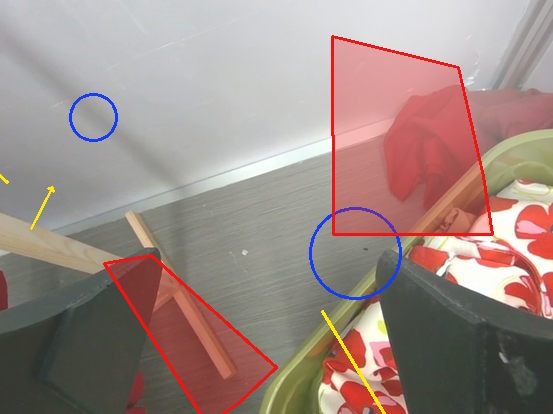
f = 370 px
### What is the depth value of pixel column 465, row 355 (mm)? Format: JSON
{"estimate_mm": 81}

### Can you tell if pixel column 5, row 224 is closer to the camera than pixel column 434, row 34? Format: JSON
{"estimate": true}

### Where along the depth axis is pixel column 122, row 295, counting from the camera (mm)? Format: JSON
{"estimate_mm": 111}

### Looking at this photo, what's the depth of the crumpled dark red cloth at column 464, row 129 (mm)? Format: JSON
{"estimate_mm": 434}

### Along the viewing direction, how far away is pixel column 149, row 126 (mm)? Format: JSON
{"estimate_mm": 434}

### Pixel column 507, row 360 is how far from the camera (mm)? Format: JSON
{"estimate_mm": 67}

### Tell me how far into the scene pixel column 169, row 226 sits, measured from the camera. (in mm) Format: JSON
{"estimate_mm": 544}

